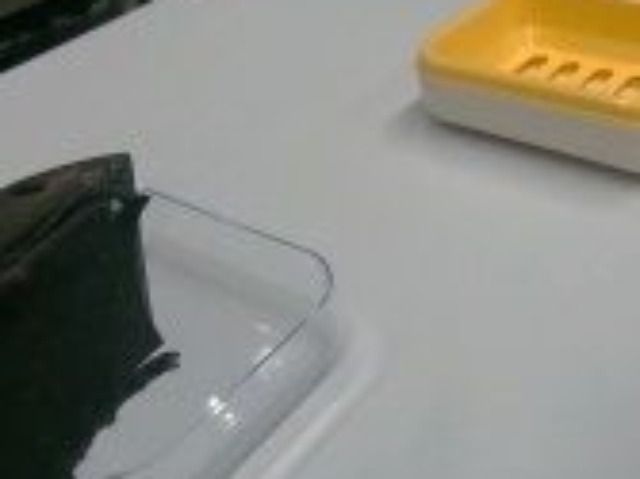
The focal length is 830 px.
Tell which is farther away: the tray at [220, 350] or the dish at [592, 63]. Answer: dish
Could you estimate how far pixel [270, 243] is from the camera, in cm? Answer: 32.7
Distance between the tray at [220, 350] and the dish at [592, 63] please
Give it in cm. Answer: 21.0
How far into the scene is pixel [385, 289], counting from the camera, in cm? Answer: 29.8
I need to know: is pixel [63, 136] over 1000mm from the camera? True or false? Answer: False.
